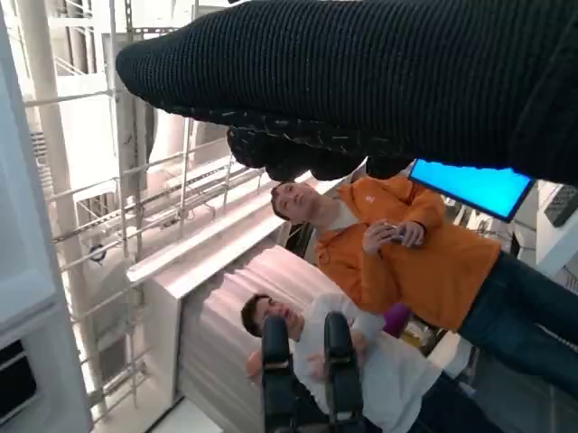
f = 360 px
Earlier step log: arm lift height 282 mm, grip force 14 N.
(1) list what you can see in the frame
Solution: I can see a black knit glove or sleeve, two dark gripper fingers, two people, a blue screen, a white metal grid and some pale curtain-like material.
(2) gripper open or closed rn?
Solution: Open, with a gap between the fingers
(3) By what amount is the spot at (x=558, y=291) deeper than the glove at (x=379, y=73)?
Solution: My estimate is 961 millimetres.
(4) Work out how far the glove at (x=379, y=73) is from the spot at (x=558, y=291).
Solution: roughly 1242 millimetres
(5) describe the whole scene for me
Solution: The view is tilted in an indoor workspace, with a large black knit glove or sleeve close to the camera at the top and two dark gripper fingers at the bottom. Behind them are two people, one in an orange jacket and one in a white top. There's also a bright blue screen on the right and a white metal grid on the left.
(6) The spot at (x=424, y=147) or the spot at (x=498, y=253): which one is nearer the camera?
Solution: the spot at (x=424, y=147)
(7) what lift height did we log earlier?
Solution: The logged lift height was 282 mm.
